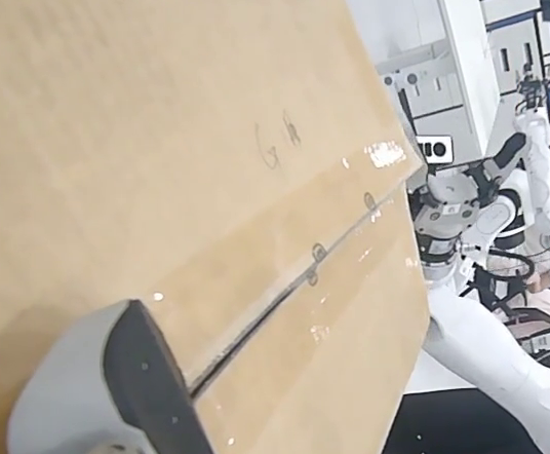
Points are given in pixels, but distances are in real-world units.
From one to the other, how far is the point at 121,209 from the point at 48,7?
0.166 ft

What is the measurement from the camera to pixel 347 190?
0.254m

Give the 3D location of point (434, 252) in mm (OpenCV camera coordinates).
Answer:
(178, 25, 539)

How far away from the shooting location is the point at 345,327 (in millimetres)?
227

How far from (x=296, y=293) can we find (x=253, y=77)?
0.282 feet

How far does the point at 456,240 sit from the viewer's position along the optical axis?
538 mm

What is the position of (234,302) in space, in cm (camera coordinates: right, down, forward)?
(-1.3, 2.5, 16.6)

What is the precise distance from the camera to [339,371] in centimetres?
21.5

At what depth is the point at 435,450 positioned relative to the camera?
1.135 metres

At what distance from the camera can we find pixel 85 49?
0.148 metres

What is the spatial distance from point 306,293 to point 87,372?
0.393ft

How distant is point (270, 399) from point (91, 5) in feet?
0.419

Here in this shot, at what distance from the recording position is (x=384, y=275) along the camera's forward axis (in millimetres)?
280

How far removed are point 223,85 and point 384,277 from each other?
142 mm

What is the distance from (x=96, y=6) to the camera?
0.156 metres

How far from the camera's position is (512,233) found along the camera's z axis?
77.72 inches

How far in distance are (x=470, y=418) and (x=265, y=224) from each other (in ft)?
3.668

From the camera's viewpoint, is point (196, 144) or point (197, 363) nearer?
point (197, 363)

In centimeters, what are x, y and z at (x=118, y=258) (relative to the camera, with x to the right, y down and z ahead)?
(-3.9, 0.8, 13.6)
